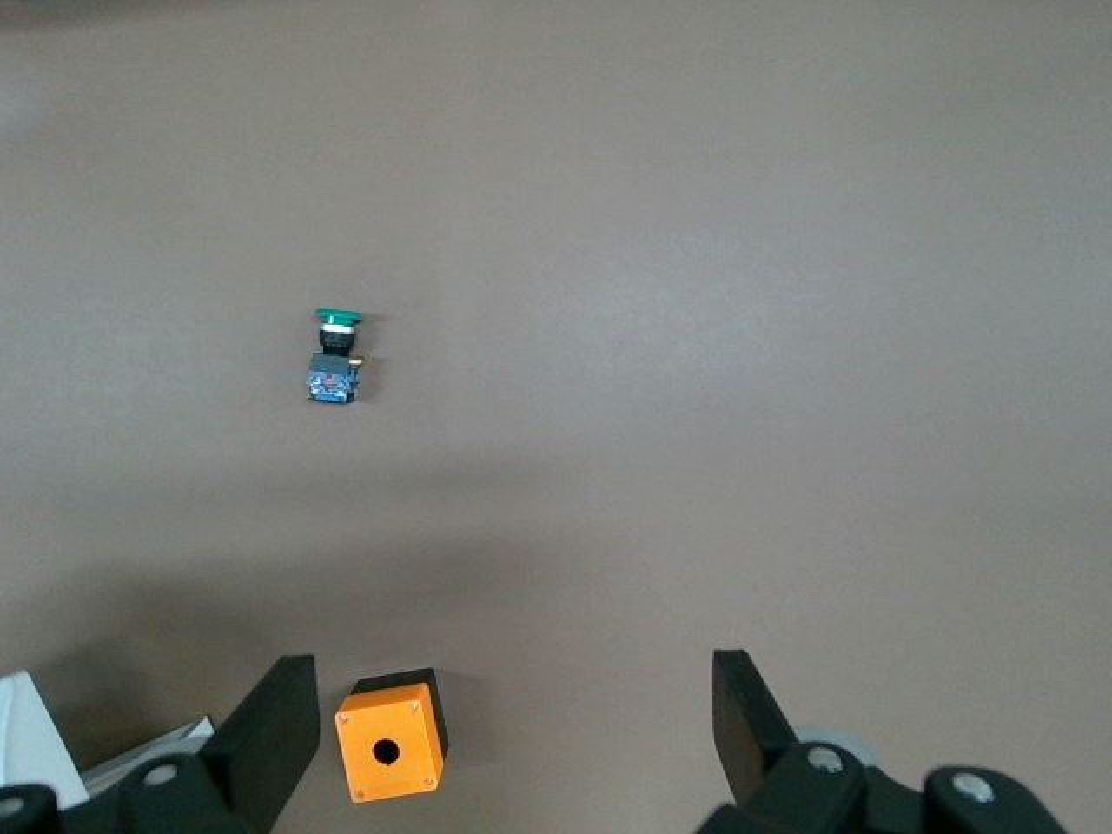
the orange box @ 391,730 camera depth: 54.8cm
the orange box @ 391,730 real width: 8.8cm
